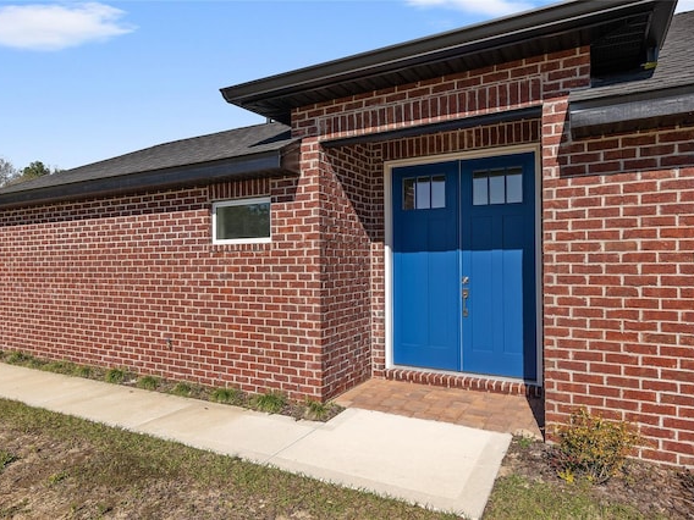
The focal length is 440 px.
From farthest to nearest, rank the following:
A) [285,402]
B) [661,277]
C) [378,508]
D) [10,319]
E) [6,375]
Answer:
[10,319] > [6,375] > [285,402] > [661,277] > [378,508]

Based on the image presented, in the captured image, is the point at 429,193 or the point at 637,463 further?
the point at 429,193

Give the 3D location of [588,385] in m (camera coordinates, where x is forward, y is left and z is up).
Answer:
(3.61, -1.95, -1.01)

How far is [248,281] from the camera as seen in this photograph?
17.4 feet

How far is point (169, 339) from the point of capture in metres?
5.95

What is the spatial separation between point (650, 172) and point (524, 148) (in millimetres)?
1839

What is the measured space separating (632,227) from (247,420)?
3.89 metres

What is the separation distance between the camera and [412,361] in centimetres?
585

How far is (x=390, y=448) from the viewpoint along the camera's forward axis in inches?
148

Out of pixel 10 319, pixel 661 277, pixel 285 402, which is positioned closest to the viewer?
pixel 661 277

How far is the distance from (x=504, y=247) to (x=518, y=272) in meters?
0.34

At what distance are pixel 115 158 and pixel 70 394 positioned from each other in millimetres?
5682

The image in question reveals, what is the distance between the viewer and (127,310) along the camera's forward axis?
634 centimetres

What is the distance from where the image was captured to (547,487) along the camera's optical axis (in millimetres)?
3104

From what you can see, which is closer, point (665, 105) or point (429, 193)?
point (665, 105)

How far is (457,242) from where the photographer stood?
218 inches

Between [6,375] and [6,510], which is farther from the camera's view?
[6,375]

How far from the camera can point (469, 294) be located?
18.0 ft

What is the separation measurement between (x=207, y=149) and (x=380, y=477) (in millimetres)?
5288

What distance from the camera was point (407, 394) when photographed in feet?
17.0

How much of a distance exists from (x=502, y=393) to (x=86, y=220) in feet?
21.3

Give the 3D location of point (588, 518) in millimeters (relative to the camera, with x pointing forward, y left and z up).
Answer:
(2734, -1477, -1584)

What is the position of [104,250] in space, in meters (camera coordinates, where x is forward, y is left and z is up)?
(6.58, 3.68, 0.14)
